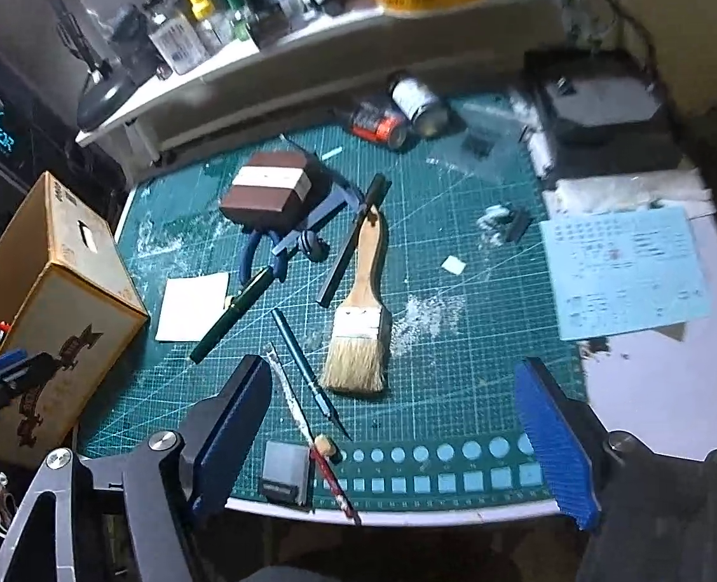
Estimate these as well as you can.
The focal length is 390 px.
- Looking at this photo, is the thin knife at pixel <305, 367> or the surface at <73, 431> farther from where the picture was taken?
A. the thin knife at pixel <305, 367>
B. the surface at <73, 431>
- B
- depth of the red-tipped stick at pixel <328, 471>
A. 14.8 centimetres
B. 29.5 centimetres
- B
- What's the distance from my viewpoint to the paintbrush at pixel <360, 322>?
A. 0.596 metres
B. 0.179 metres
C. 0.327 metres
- C
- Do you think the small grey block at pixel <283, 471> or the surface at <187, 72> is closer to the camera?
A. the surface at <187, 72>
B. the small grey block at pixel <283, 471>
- B
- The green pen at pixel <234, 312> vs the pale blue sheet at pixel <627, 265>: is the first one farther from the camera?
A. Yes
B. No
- A
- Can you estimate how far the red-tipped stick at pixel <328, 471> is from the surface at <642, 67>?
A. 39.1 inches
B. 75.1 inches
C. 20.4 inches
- C
